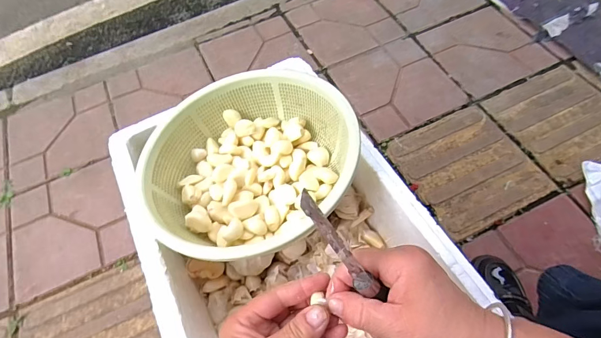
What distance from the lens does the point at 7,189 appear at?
92.5cm

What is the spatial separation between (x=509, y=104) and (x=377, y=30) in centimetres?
44.5

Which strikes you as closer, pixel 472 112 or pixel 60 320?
pixel 60 320

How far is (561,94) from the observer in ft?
3.204

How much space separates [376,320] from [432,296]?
40mm

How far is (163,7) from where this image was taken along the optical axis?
1.353 metres

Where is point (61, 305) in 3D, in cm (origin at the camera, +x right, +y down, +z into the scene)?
(-51.9, 29.7, 77.3)

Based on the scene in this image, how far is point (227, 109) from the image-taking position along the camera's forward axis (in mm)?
498

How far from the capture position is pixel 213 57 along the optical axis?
1115 millimetres

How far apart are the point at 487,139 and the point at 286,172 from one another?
0.672 m

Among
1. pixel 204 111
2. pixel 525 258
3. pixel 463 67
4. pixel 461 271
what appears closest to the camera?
pixel 461 271

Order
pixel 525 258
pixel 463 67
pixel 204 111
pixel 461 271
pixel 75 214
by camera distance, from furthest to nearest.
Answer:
pixel 463 67 → pixel 75 214 → pixel 525 258 → pixel 204 111 → pixel 461 271

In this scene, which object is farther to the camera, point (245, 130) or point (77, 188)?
point (77, 188)

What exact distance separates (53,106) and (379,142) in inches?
37.91

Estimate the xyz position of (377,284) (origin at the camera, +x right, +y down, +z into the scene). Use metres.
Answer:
(0.055, 0.082, 0.253)

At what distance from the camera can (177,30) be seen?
1.213 m

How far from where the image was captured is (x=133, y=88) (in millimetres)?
1074

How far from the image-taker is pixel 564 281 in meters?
0.450

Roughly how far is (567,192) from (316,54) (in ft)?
2.460

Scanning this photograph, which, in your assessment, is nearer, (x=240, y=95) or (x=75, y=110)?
(x=240, y=95)

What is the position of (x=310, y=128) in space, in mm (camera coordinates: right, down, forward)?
(14, -56, 490)

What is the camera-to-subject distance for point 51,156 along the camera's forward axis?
3.177 feet

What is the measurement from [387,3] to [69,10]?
1185 mm
